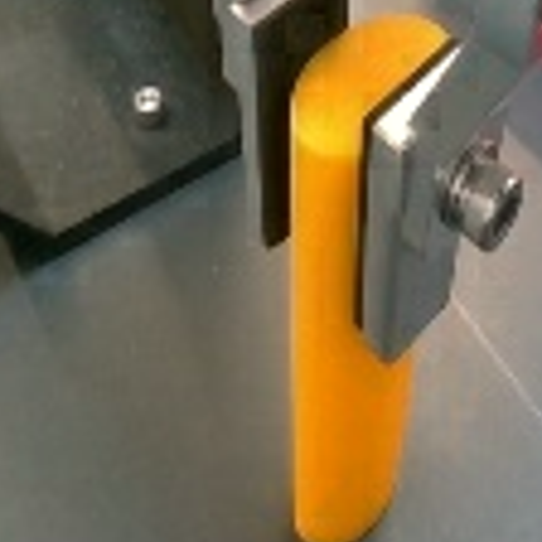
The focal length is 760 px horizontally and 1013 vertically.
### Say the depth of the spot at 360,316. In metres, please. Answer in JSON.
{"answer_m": 0.153}

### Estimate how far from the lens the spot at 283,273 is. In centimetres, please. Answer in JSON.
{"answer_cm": 24.5}

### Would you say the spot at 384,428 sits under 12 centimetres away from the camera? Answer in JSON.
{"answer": false}

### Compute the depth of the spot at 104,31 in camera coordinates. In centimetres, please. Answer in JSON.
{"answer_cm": 29.6}

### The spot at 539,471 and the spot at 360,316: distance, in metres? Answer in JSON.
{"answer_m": 0.086}

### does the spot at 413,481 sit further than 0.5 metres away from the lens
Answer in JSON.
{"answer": false}

